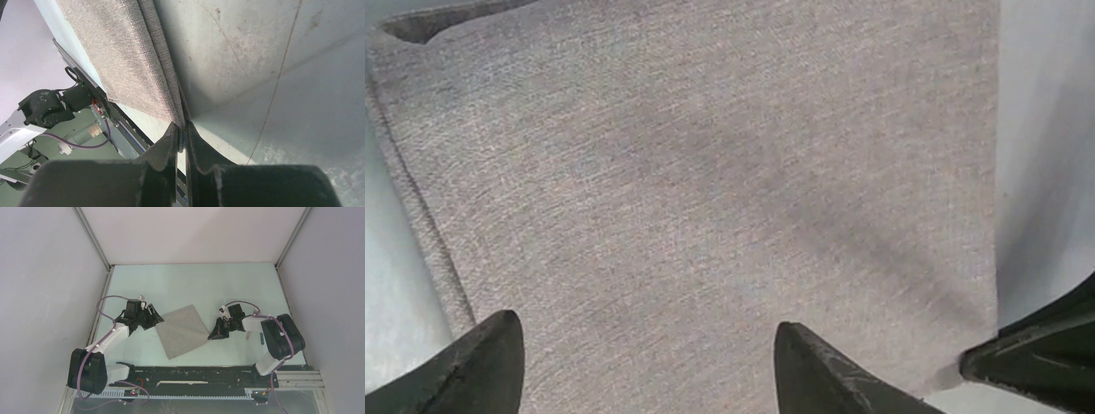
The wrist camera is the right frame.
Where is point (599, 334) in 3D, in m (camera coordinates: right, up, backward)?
(-0.045, -0.043, -0.229)

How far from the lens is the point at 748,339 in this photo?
0.28 meters

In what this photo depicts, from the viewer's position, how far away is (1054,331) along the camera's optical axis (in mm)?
362

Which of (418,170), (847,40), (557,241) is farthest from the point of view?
(847,40)

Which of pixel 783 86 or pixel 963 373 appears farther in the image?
pixel 963 373

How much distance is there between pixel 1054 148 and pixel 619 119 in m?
0.28

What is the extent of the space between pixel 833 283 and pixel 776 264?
3.4 cm

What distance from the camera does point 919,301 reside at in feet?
1.09

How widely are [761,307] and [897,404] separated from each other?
0.18 m

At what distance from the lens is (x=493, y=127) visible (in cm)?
18.7

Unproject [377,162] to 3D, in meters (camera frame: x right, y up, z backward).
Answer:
(-0.091, 0.012, -0.169)

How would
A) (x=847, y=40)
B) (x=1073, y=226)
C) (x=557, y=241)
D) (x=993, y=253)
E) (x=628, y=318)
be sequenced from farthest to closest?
(x=1073, y=226) > (x=993, y=253) > (x=847, y=40) > (x=628, y=318) > (x=557, y=241)

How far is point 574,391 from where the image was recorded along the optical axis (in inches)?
8.95

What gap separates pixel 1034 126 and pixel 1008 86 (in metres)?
0.04

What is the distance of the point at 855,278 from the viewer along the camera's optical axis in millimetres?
301

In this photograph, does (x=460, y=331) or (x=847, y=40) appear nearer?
(x=460, y=331)

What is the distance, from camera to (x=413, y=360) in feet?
0.61

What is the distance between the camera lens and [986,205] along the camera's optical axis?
1.131 ft

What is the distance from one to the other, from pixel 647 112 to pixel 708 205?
0.04 metres

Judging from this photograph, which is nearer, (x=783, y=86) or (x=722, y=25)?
(x=722, y=25)

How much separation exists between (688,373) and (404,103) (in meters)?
0.15

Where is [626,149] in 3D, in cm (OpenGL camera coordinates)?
(-3.3, 1.8, -21.8)

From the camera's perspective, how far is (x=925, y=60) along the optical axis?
11.40 inches
